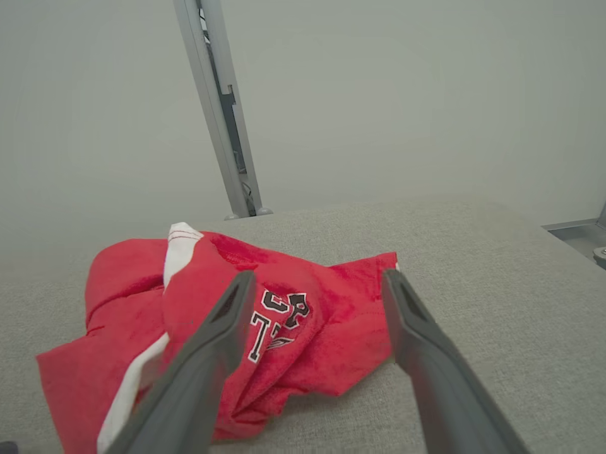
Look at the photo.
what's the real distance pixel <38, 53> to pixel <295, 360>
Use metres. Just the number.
0.707

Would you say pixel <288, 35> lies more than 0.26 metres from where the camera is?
Yep

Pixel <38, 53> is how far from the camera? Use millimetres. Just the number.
556

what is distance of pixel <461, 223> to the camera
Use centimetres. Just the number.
34.8

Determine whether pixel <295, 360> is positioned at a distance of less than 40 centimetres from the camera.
Yep

